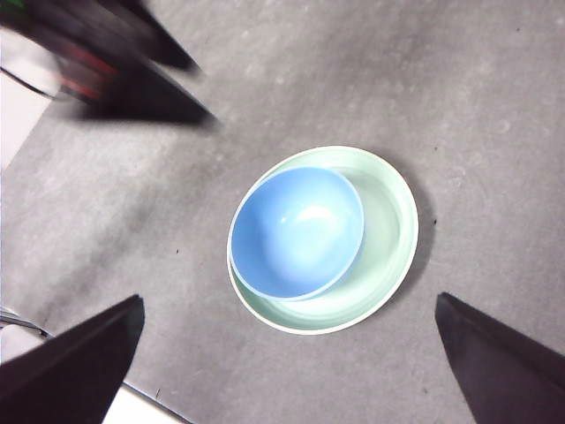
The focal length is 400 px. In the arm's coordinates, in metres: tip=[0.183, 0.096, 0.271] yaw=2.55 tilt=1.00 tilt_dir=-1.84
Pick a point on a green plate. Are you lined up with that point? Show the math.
Green plate: at (377, 273)
Where the gripper would land, going straight down: (429, 400)
Offset right in the picture ~ -0.026 m
Offset up in the picture ~ 0.107 m
Picture right, in the arm's axes = (cos(yaw), sin(yaw)) = (cos(2.55), sin(2.55)) = (-0.830, 0.558)
Picture up, in the arm's axes = (-sin(yaw), cos(yaw)) = (-0.558, -0.830)
Move = offset right * picture right + offset up * picture up = -0.026 * (-0.830, 0.558) + 0.107 * (-0.558, -0.830) = (-0.038, -0.103) m
Goal = tip + move = (0.183, 0.096) + (-0.038, -0.103) = (0.145, -0.007) m
Length of the move = sqrt((-0.038)**2 + (-0.103)**2) = 0.110 m
Lined up (within 0.02 m)? 0.110 >= 0.02, so no
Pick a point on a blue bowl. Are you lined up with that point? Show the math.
Blue bowl: at (297, 229)
Where the gripper would land, going straight down: (429, 400)
Offset right in the picture ~ -0.104 m
Offset up in the picture ~ 0.167 m
Picture right, in the arm's axes = (cos(yaw), sin(yaw)) = (cos(2.55), sin(2.55)) = (-0.830, 0.558)
Picture up, in the arm's axes = (-sin(yaw), cos(yaw)) = (-0.558, -0.830)
Move = offset right * picture right + offset up * picture up = -0.104 * (-0.830, 0.558) + 0.167 * (-0.558, -0.830) = (-0.007, -0.197) m
Goal = tip + move = (0.183, 0.096) + (-0.007, -0.197) = (0.176, -0.101) m
Length of the move = sqrt((-0.007)**2 + (-0.197)**2) = 0.197 m
Lined up (within 0.02 m)? 0.197 >= 0.02, so no
